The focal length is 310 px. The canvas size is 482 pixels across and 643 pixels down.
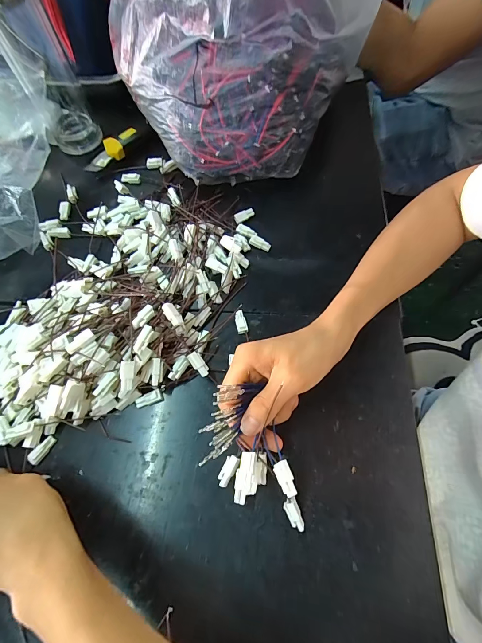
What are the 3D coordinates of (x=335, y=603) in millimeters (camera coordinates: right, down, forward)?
(72, 215, 240)

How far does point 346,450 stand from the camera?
0.282 meters

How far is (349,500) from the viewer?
264mm

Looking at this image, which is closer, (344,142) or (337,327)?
(337,327)

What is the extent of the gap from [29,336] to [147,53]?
1.065ft

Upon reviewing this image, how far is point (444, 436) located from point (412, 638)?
0.582 feet

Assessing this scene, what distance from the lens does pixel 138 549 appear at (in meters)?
0.257

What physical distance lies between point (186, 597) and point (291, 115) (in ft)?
1.539

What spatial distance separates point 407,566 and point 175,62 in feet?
1.678

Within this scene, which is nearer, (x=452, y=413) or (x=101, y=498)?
(x=101, y=498)

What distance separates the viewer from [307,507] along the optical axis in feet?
0.861

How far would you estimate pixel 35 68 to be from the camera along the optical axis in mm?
417

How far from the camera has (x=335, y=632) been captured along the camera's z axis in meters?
0.233

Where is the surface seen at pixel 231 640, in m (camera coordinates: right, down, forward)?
(-0.007, 0.234, 0.231)

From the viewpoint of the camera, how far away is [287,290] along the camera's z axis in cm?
34.9

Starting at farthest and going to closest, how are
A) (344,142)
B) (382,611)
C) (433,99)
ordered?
(433,99)
(344,142)
(382,611)

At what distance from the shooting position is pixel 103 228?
373 millimetres

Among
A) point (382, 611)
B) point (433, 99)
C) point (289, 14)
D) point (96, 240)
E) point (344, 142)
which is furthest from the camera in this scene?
point (433, 99)

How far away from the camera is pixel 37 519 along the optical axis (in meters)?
0.209

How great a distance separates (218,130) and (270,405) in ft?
1.000

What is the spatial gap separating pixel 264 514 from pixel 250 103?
0.399 metres

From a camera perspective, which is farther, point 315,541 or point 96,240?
point 96,240

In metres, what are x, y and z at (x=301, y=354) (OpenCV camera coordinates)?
(0.046, 0.025, 0.242)
